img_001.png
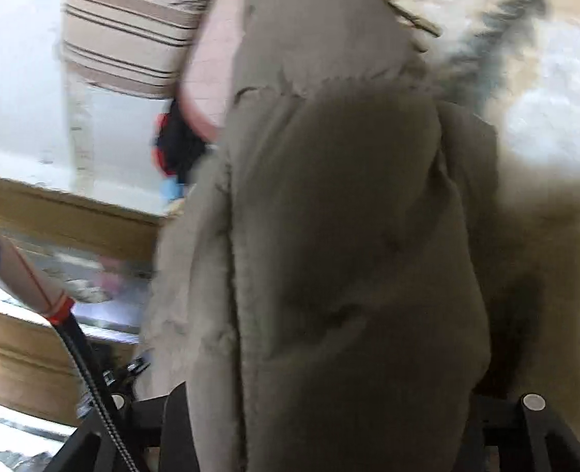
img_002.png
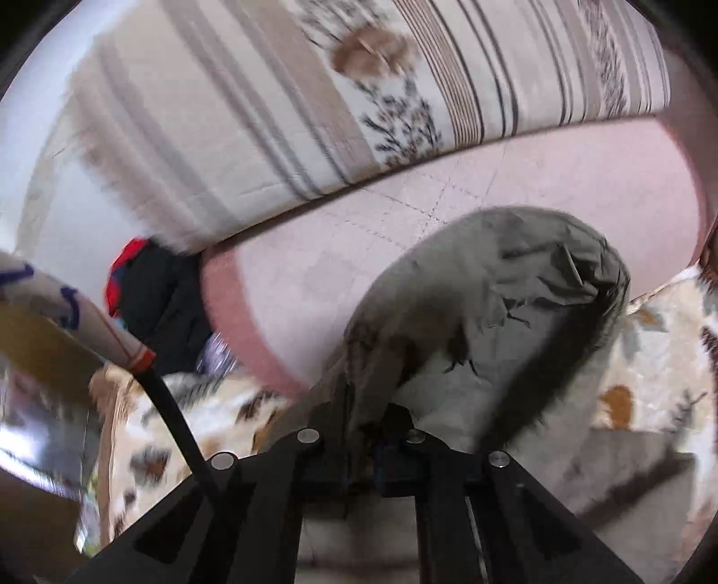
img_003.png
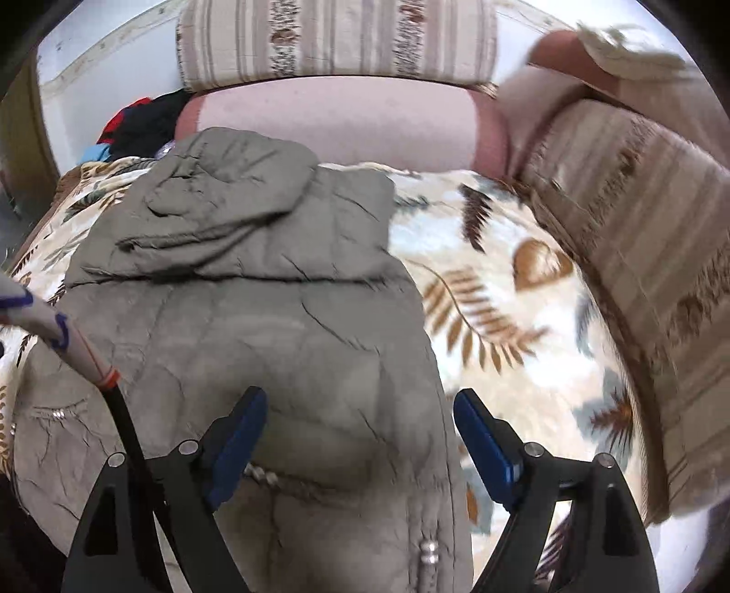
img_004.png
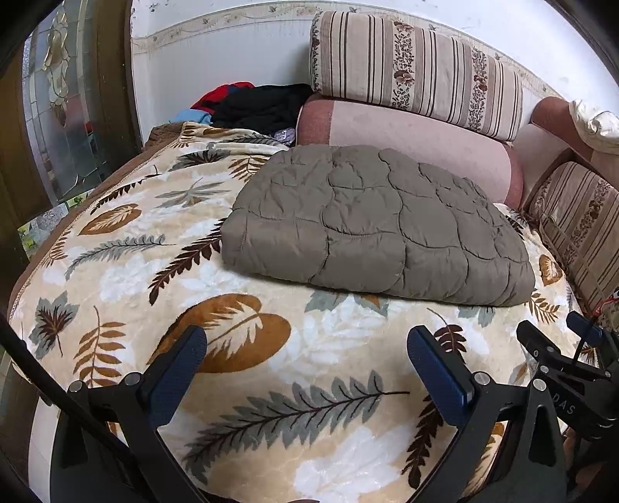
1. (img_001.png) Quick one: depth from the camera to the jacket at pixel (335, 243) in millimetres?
66 millimeters
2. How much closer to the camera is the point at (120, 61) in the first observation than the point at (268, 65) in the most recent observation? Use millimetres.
216 millimeters
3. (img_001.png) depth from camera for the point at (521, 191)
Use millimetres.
124 millimeters
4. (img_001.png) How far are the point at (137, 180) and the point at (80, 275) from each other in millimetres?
488 millimeters
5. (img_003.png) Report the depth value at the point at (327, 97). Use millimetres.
452 millimeters
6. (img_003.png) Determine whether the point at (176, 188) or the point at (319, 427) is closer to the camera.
the point at (319, 427)
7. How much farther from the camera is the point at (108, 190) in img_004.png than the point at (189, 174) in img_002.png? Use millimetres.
292 millimeters
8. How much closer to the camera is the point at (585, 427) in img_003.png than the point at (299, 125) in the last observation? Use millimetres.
444 millimeters
